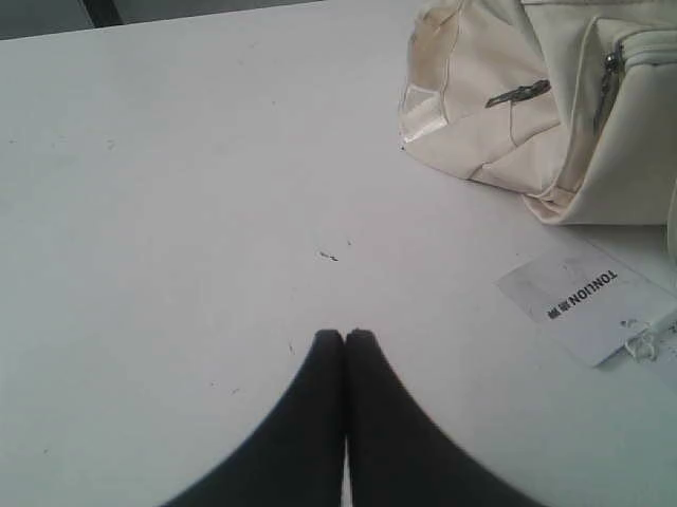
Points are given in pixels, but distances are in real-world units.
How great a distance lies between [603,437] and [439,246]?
0.443 ft

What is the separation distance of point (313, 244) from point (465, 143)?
120 millimetres

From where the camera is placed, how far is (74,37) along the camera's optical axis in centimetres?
71.0

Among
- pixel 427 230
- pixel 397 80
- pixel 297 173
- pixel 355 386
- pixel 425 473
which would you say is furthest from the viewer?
pixel 397 80

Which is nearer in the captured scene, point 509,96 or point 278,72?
point 509,96

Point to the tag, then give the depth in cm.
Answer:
[586,306], 27.3 cm

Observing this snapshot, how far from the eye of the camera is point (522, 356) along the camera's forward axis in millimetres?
255

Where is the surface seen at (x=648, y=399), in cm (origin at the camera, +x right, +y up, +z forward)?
(13.7, -7.5, 23.2)

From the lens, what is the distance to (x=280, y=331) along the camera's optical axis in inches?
11.23

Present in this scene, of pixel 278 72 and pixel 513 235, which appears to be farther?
pixel 278 72

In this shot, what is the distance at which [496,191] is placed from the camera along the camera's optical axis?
35.5 cm

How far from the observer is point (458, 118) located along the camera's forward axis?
0.355 m

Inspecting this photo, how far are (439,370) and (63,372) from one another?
19.7 centimetres

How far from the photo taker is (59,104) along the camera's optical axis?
550 millimetres

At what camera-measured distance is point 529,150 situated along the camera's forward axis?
293 millimetres

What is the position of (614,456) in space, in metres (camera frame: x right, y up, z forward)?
(0.114, -0.093, 0.216)

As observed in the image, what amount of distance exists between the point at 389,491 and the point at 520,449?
0.613ft

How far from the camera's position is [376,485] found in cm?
6.3
